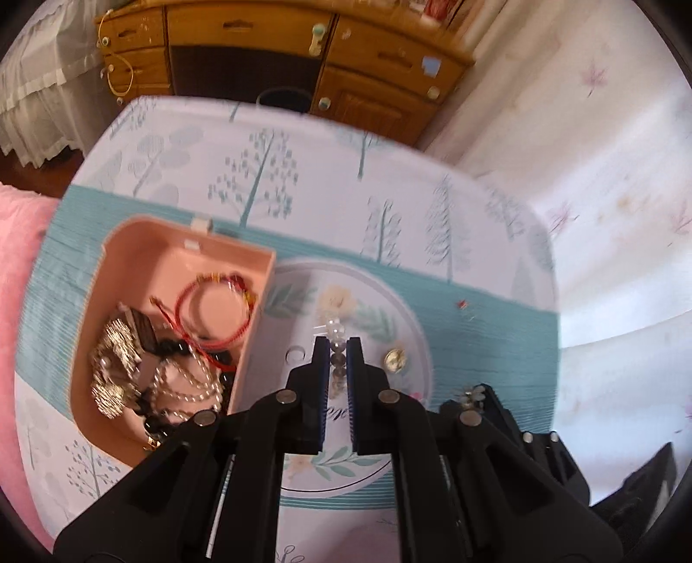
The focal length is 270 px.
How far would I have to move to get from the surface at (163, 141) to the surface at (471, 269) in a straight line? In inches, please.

15

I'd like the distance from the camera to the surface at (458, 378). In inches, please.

9

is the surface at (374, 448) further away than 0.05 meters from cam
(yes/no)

yes

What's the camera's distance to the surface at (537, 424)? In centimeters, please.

24

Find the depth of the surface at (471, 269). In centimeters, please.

28

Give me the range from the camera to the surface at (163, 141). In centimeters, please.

24

